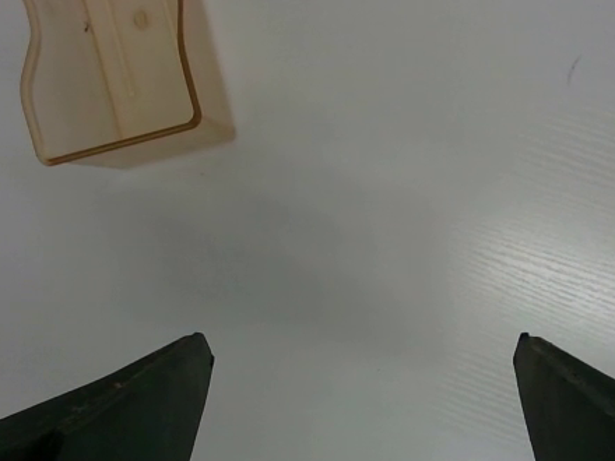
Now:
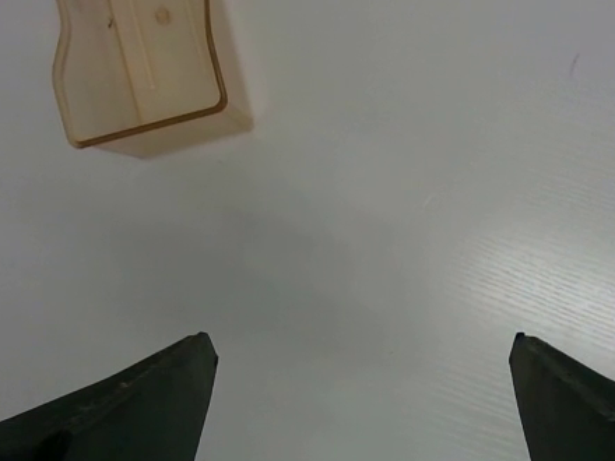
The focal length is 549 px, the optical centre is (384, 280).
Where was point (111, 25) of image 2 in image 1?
[87, 29]
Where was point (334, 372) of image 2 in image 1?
[321, 389]
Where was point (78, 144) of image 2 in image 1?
[49, 162]
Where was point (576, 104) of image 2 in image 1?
[574, 112]
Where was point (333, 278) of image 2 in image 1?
[319, 293]
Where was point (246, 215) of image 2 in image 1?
[230, 228]
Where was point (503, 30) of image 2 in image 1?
[498, 33]
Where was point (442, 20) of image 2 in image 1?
[433, 23]
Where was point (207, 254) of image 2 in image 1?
[190, 268]
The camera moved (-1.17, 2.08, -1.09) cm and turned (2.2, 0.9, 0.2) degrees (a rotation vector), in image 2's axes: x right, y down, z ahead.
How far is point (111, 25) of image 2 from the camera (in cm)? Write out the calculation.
In image 1: (87, 29)
Lens distortion: small
Without the rotation = (87, 29) rotated by (-2.2, -0.9, -0.2) degrees = (80, 53)
Shift in x = 80 − 111 = -31 px
Pixels from centre = 80 − 384 = -304 px
Depth = (focal length × move right − pixels from centre × move ahead) ÷ shift = (549 × (-1.17) − (-304) × (-1.09)) ÷ (-31) = (-642.33 − 331.36) ÷ (-31) = -973.69 ÷ (-31) = 31.4 cm
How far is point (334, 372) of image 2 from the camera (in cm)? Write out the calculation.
In image 1: (321, 389)
Lens distortion: small
Without the rotation = (321, 389) rotated by (-2.2, -0.9, -0.2) degrees = (312, 412)
Shift in y = 412 − 372 = 40 px
Pixels from centre = 412 − 280 = 132 px
Depth = (focal length × move down − pixels from centre × move ahead) ÷ shift = (549 × 2.08 − 132 × (-1.09)) ÷ 40 = (1141.92 − (-143.88)) ÷ 40 = 1285.8 ÷ 40 = 32.1 cm
